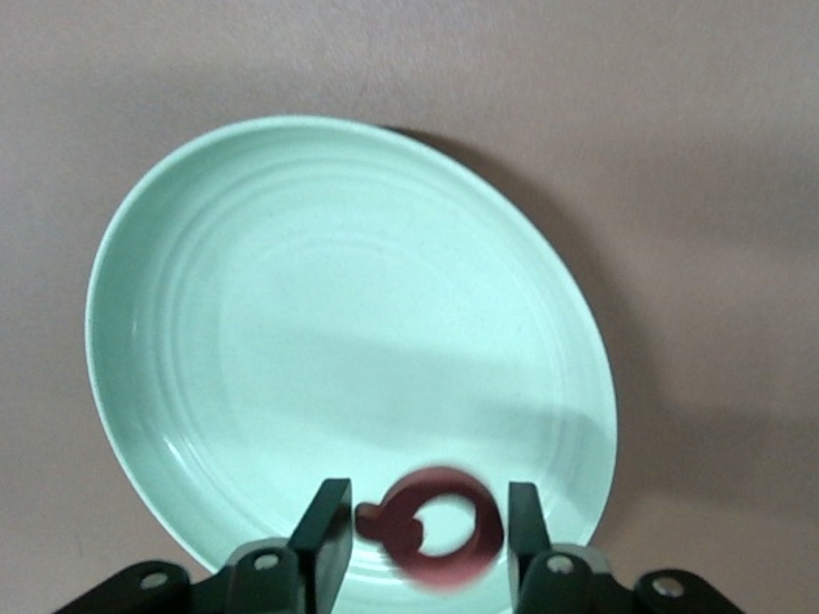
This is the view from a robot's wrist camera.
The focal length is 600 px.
Not the length, the width: how wide is the blurred red letter, in inches? Number only. 1.3
Looking at this photo, what's the depth of the mint plate, in inches? Number only. 8.9
